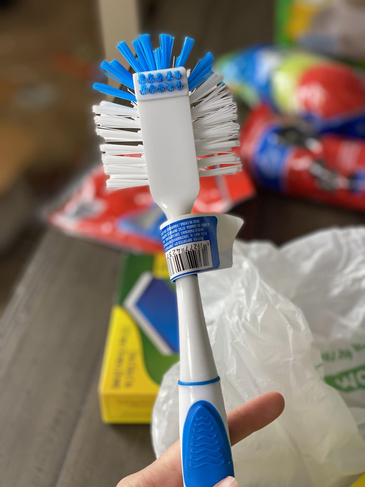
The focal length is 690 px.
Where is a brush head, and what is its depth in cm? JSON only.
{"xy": [166, 122], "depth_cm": 39.5}
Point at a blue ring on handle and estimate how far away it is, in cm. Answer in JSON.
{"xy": [199, 383], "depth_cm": 37.3}
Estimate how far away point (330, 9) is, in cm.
92.4
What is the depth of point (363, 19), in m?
0.900
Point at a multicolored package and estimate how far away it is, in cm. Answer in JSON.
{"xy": [137, 210], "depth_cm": 73.9}
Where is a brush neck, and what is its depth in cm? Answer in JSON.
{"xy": [193, 334], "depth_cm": 37.8}
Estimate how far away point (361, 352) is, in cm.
49.8
